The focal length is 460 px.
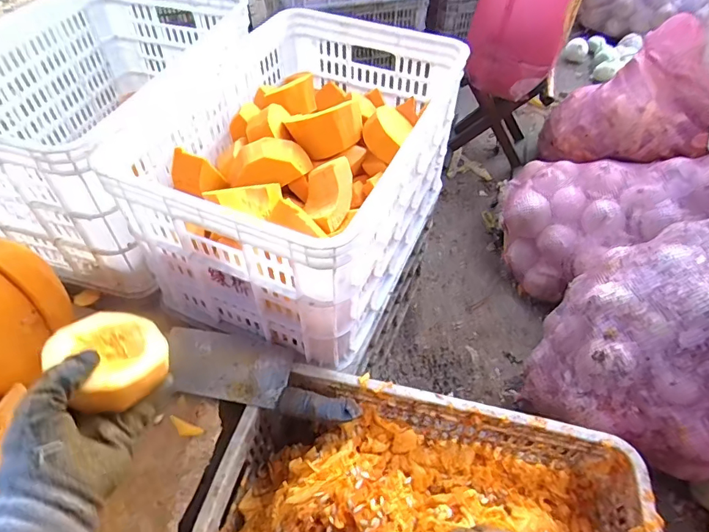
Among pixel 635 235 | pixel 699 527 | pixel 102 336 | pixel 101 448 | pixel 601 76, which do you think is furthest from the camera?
pixel 601 76

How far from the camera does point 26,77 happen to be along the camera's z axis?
32.53 inches

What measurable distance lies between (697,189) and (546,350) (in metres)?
0.502

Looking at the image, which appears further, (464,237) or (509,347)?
(464,237)

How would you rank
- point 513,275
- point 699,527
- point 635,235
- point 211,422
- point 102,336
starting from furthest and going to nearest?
point 513,275
point 635,235
point 699,527
point 211,422
point 102,336

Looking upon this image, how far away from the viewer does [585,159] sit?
1.226m

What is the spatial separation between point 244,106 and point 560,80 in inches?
68.30

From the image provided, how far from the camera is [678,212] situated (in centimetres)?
94.4

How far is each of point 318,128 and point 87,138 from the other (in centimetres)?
31.5

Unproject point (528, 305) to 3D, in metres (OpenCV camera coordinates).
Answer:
(0.415, 0.095, 1.106)

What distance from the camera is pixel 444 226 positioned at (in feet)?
4.147

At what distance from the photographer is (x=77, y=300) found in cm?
76.9

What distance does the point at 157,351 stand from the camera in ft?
1.361

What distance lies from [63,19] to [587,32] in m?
2.193

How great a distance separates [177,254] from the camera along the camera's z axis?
0.638 metres

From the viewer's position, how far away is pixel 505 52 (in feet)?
3.648

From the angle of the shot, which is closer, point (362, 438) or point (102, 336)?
point (102, 336)

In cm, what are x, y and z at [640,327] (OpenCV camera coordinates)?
(45.2, 9.7, 73.0)

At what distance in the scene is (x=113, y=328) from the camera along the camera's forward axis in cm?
42.8

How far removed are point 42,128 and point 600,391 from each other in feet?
3.573

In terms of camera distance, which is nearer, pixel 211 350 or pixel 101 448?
pixel 101 448

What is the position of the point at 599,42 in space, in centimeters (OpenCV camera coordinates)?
(111.4, -101.6, 209.7)

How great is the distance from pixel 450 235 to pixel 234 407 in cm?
79.1
